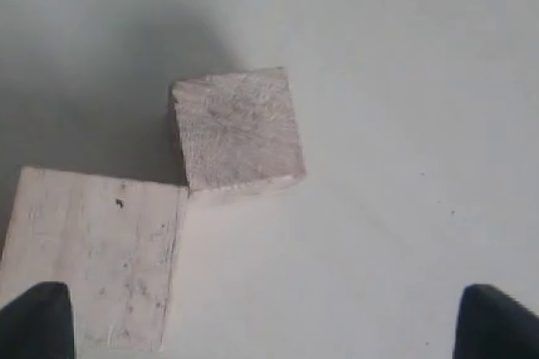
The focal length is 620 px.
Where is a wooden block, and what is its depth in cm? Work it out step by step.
Location: (96, 234)
Edges: (6, 245), (171, 272)
Span in the image = √((171 − 6)² + (272 − 245)²) = 167 px
Actual span ≈ 5.6 cm
Distance = focal length × actual span / span in the image = 620 × 5.6 / 167 = 20.8 cm
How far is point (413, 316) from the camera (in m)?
0.293
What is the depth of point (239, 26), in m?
0.309
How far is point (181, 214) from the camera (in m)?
0.221
